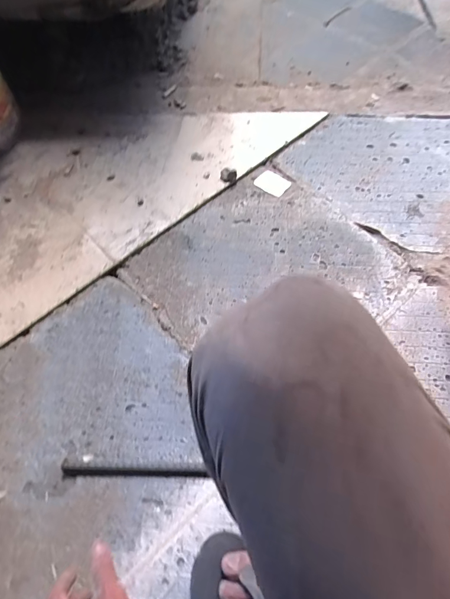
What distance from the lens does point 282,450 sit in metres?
0.19

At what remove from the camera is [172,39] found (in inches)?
42.93

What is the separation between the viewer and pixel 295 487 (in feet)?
0.64

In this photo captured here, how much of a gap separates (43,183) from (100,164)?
0.414 feet

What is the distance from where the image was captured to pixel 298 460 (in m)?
0.19

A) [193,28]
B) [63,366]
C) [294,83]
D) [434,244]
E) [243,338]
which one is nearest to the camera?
[243,338]

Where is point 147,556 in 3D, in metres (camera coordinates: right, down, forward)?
(-0.099, 0.324, 0.500)

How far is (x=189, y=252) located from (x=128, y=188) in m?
0.21

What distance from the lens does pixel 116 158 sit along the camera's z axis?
80.5 cm

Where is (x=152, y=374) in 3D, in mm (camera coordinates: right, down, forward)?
(-115, 117, 604)

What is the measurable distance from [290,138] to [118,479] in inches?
29.86

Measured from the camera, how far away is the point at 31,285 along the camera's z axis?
2.218 feet

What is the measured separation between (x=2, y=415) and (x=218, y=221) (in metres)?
0.49

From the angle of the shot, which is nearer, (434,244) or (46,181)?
(434,244)

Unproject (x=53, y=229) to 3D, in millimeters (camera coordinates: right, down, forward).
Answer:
(-338, -139, 727)

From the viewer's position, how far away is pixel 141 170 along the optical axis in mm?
799

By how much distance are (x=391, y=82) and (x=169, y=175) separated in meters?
0.62

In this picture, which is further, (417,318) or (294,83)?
(294,83)

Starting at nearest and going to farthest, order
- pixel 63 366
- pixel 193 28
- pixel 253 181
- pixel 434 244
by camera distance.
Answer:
1. pixel 63 366
2. pixel 434 244
3. pixel 253 181
4. pixel 193 28

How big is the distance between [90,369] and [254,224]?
394 mm

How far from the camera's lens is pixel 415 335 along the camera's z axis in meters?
0.61

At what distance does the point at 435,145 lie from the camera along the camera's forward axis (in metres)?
0.78

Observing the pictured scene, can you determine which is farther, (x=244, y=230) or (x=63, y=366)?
(x=244, y=230)
